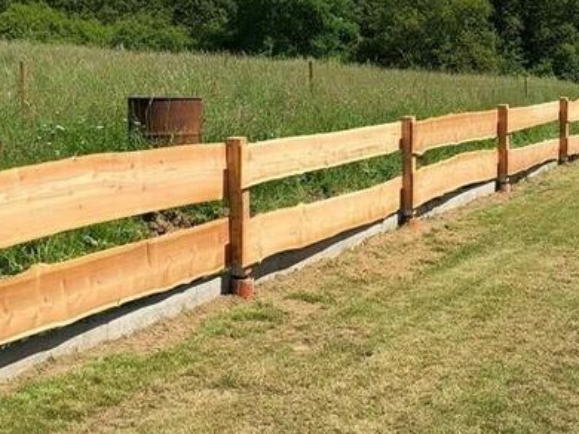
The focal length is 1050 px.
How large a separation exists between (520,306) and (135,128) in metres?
2.96

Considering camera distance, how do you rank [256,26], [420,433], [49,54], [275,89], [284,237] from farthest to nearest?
[256,26] → [49,54] → [275,89] → [284,237] → [420,433]

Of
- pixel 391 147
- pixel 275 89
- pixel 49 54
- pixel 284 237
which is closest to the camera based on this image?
pixel 284 237

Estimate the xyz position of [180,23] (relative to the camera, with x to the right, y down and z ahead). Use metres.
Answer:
(-7.40, -13.33, 73.45)

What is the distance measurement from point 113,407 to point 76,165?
1133mm

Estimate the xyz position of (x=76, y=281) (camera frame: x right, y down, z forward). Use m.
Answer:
(-0.91, 0.27, 4.81)

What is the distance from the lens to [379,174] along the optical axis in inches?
344

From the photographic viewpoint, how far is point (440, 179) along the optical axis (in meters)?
8.59

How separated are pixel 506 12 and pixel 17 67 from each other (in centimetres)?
6477

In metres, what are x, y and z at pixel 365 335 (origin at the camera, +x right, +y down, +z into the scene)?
(0.39, 0.59, 5.40)

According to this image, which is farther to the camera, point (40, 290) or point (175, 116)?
point (175, 116)

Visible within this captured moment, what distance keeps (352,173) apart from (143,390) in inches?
164

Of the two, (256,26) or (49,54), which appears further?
(256,26)

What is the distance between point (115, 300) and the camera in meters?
5.06

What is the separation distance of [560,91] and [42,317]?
21.4 meters

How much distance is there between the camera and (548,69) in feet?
209

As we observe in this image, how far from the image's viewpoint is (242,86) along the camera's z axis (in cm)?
1119

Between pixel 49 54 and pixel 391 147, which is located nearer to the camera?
pixel 391 147

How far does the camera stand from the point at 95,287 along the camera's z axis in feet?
16.1

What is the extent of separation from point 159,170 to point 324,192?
2701mm

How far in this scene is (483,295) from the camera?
20.4 ft

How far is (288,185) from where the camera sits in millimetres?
7732

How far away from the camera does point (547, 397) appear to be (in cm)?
446
